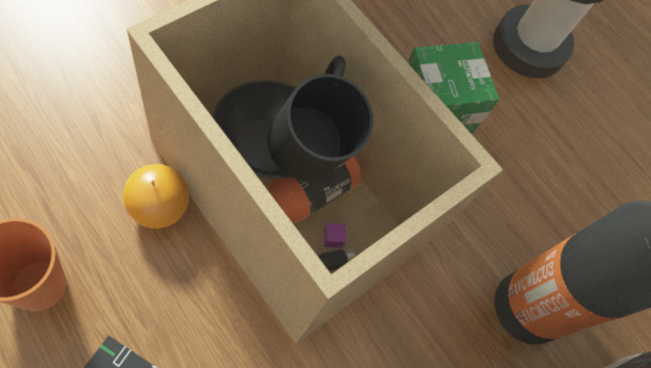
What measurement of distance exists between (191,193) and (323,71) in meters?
0.209

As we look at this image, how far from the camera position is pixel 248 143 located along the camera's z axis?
26.77 inches

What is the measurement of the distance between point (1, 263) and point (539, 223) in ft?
2.053

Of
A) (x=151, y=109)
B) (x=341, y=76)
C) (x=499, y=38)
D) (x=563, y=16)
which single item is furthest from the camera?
(x=499, y=38)

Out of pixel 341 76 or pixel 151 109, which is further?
pixel 151 109

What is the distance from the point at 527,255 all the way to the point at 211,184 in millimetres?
409

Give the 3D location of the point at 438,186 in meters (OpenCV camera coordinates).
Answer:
(0.115, 0.003, 0.621)

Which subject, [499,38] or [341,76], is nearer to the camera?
[341,76]

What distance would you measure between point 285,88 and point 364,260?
279 millimetres

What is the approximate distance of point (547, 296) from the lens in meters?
0.611

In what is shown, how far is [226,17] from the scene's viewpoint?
60.3cm

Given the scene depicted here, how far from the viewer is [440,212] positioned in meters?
0.516

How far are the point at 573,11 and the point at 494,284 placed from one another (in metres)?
0.358

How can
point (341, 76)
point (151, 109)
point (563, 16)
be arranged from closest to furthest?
point (341, 76) < point (151, 109) < point (563, 16)

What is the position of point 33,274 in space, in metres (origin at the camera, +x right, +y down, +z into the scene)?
(-0.315, 0.098, 0.651)

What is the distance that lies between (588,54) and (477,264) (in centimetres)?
39.3

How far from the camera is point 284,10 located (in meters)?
0.663

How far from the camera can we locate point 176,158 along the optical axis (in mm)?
669

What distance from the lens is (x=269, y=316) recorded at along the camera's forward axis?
2.223ft

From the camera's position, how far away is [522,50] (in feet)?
2.770

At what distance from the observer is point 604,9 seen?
3.115 ft

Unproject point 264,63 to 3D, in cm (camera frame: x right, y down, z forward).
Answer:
(-7.5, -14.6, 73.3)
